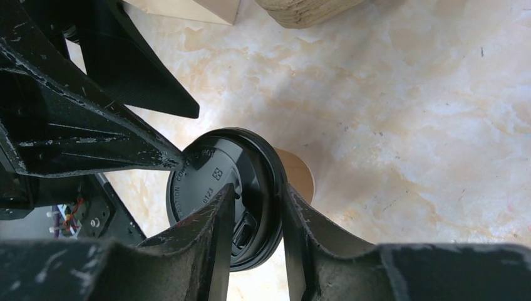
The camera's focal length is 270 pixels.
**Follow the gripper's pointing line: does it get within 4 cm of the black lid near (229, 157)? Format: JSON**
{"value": true}

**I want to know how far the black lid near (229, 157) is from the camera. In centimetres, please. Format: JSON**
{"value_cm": 15.5}

